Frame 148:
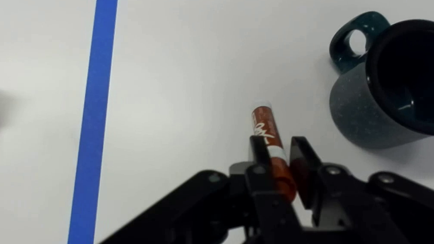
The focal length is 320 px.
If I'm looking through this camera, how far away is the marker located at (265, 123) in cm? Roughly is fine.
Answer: About 20 cm
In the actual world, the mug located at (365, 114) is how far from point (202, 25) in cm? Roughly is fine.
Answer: About 20 cm
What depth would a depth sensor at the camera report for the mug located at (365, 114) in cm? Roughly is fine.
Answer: About 27 cm
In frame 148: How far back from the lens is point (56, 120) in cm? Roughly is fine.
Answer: About 32 cm
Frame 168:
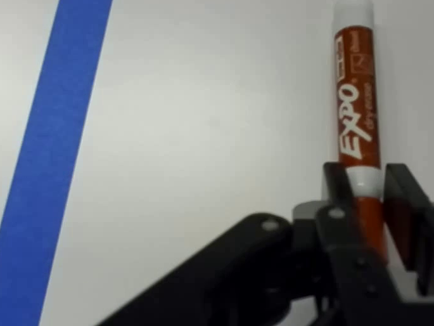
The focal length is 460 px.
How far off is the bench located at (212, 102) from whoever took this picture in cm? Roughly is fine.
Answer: About 21 cm
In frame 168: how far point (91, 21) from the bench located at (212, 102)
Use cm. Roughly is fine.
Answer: About 7 cm
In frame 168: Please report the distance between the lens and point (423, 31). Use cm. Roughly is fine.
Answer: About 21 cm
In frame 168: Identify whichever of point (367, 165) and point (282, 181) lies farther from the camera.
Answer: Point (282, 181)
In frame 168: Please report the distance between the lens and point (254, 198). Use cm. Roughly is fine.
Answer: About 20 cm
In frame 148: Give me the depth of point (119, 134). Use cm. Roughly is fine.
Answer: About 32 cm
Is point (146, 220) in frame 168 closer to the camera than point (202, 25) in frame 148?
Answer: Yes
